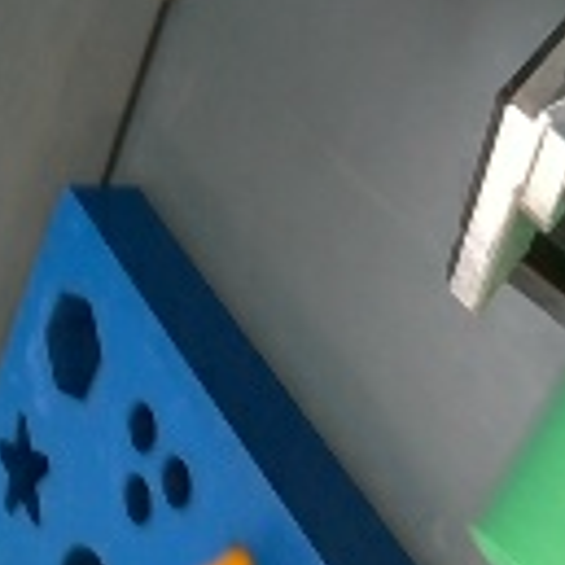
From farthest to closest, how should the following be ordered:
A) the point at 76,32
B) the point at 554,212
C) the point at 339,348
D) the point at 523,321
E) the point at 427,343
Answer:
the point at 76,32 > the point at 339,348 > the point at 427,343 > the point at 523,321 > the point at 554,212

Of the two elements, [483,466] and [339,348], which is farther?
[339,348]

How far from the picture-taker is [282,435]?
0.314 metres

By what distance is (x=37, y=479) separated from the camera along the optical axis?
389 mm

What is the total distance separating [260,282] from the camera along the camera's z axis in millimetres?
344

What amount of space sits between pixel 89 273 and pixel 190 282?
5.0 cm

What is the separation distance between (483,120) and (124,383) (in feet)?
0.611

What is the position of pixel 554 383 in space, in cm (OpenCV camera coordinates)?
(10.6, 2.9, 27.1)

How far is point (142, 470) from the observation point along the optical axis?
0.325 m

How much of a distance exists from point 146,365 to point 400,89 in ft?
0.489

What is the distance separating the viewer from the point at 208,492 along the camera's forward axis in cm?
30.4

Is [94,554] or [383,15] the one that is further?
[94,554]

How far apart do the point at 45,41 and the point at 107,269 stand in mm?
103

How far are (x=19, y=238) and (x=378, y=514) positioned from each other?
0.234 metres

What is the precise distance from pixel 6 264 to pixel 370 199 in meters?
0.222

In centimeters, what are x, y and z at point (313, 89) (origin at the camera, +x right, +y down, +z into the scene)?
(1.5, -6.8, 32.1)

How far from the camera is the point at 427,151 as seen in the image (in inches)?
11.55

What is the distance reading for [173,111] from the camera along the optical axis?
1.210 ft

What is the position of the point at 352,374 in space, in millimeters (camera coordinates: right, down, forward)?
(32, 31, 319)

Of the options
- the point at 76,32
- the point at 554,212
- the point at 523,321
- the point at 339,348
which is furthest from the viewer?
the point at 76,32

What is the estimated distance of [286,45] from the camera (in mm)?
328

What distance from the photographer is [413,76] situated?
0.295m

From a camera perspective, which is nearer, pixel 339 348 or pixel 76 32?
pixel 339 348
